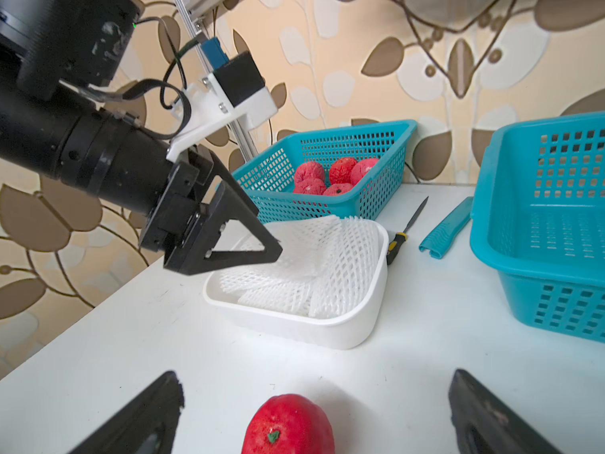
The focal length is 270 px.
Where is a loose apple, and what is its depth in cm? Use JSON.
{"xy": [288, 435], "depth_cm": 19.5}
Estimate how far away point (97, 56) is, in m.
0.169
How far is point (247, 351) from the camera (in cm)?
34.8
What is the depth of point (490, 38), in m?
0.370
